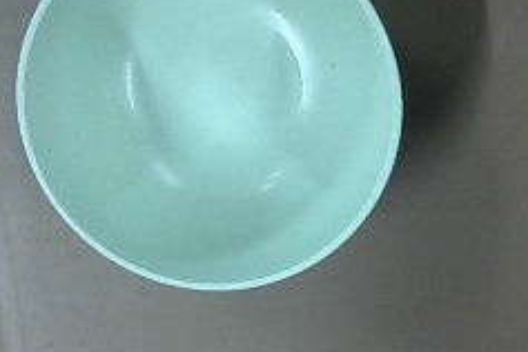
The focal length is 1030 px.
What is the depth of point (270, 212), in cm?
40.2
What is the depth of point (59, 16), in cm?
35.9
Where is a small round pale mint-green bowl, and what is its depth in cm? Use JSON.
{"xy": [212, 103], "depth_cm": 40.8}
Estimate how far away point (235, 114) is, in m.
0.409
